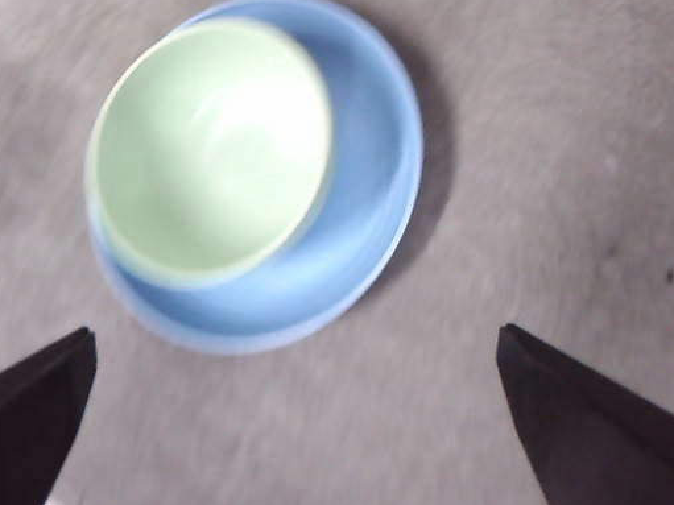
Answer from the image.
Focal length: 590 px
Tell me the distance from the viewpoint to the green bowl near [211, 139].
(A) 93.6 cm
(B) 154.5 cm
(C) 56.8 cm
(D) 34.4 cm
(D)
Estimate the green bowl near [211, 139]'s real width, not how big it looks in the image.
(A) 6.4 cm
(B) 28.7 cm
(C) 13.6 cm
(C)
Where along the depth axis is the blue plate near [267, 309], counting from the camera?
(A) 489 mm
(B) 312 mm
(B)
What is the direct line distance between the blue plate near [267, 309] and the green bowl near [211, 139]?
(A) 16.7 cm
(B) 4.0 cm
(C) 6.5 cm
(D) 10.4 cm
(D)
